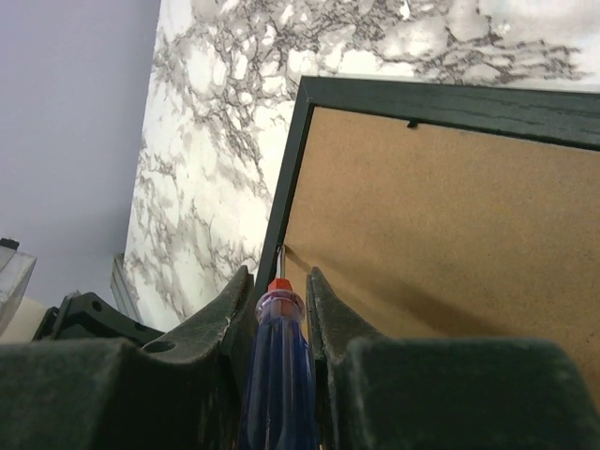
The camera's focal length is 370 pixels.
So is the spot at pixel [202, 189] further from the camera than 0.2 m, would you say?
Yes.

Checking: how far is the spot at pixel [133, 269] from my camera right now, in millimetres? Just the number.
578

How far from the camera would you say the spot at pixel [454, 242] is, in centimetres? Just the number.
14.7

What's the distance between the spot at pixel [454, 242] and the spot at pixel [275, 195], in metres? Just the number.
0.131

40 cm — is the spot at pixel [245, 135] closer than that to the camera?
Yes.

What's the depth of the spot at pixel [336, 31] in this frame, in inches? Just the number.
8.7

